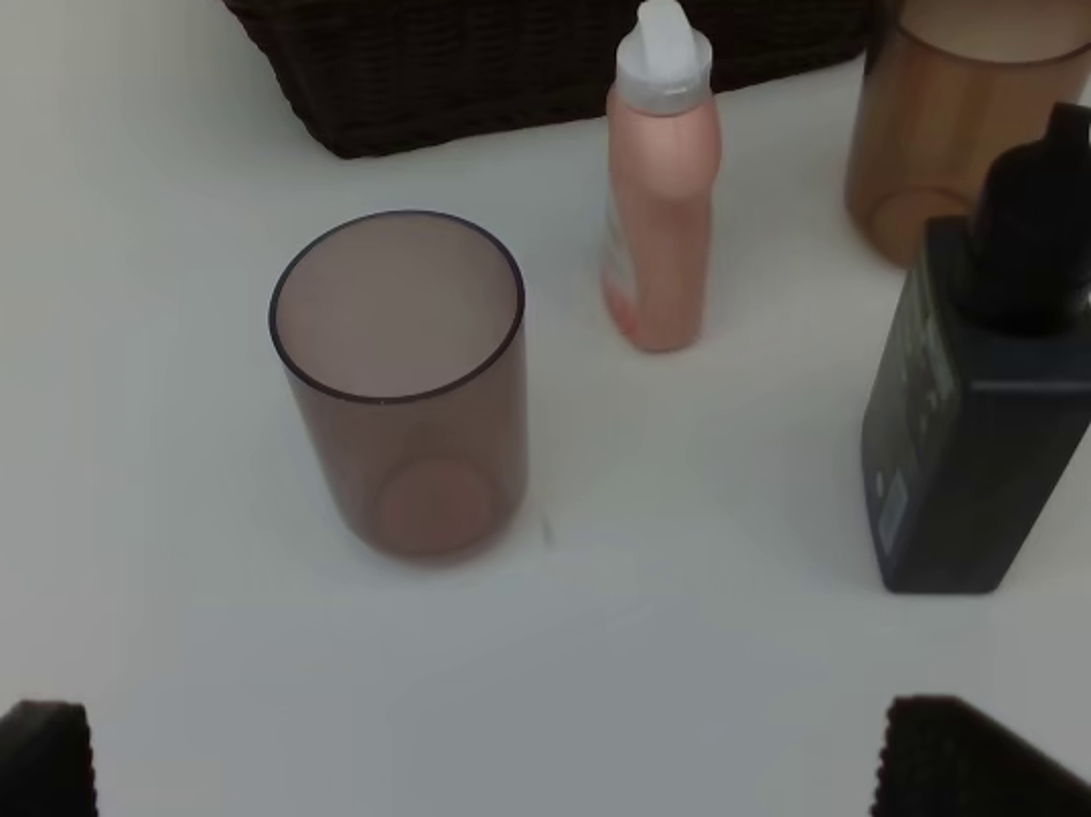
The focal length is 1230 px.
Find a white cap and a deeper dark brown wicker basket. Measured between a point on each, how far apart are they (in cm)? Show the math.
White cap: pixel (664, 63), depth ≈ 36.4 cm
Deeper dark brown wicker basket: pixel (505, 47), depth ≈ 48.0 cm
Offset in the image plane ≈ 5.7 cm
Depth offset = 48.0 − 36.4 = 11.6 cm
Straight-line distance = √(offset in the image plane² + depth offset²) = √(5.7² + 11.6²) = 12.9 cm
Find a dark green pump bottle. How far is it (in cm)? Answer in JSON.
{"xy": [982, 412], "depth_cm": 30.7}
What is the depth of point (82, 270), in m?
0.493
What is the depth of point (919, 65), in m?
0.398
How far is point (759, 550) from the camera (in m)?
0.408
